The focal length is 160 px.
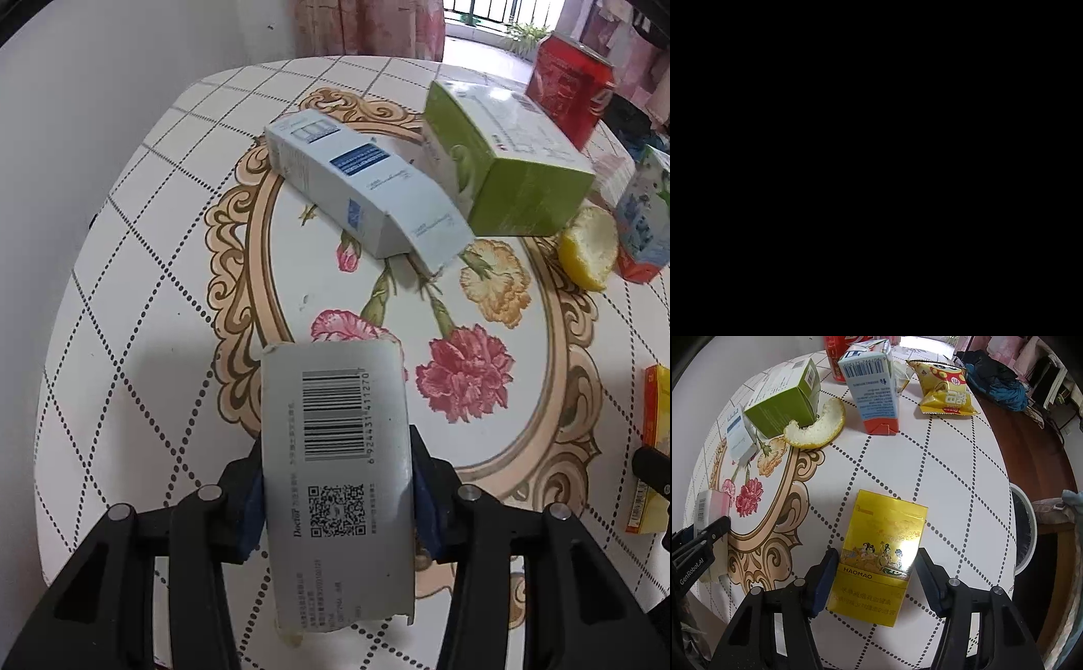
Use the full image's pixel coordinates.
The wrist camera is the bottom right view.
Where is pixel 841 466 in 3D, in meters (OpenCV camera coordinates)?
(-0.033, -0.040, 0.141)

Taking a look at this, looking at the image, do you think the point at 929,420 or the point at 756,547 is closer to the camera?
the point at 756,547

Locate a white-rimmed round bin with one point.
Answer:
[1029,532]

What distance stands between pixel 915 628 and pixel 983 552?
95 mm

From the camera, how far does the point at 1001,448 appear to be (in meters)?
0.64

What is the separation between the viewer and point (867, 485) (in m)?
0.14

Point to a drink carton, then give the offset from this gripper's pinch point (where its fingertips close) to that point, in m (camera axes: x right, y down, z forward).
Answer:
[874, 391], offset (-0.002, -0.127, -0.032)

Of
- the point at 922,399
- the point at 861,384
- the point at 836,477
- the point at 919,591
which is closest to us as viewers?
the point at 861,384

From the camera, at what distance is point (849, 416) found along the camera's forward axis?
155 millimetres

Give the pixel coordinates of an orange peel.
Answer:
(818, 425)

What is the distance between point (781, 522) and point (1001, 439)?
1075mm

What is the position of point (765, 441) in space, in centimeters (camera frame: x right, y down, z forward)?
(-14.1, -8.8, 15.2)

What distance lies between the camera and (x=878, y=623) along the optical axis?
9.2 cm

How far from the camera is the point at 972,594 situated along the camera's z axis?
0.199ft

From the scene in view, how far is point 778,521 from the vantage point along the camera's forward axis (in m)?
0.13

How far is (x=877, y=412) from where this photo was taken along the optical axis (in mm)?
120

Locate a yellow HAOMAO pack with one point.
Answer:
[882,541]

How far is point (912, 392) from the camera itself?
0.544ft

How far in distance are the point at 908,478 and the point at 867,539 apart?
0.07 metres

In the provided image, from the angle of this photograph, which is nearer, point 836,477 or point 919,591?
point 919,591

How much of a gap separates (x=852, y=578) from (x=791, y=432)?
0.464 ft

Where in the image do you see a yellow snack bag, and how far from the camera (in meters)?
[947,390], 0.122 meters
